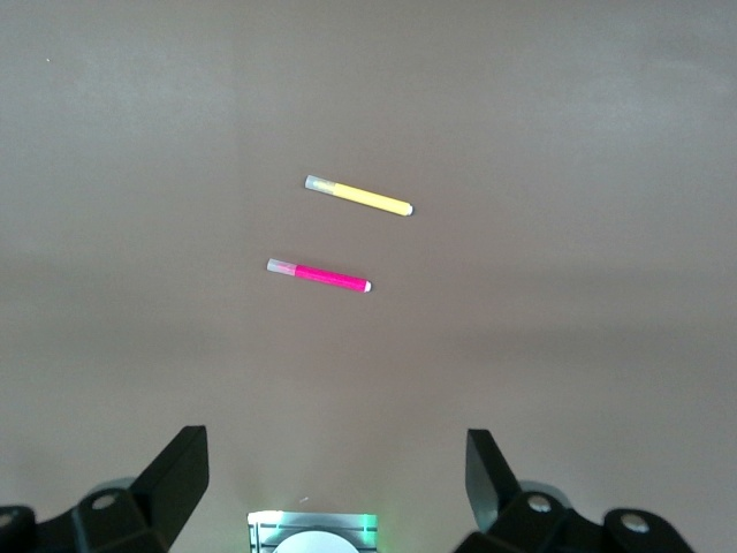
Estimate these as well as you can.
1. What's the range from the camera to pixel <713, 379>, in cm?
60.5 centimeters
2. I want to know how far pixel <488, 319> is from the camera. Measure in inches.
23.2 inches
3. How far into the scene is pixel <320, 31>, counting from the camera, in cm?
50.3 centimeters
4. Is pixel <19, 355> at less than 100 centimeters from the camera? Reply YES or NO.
YES
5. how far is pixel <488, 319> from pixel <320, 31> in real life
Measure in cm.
40.5 centimeters
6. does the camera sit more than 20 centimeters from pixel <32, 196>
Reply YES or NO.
YES
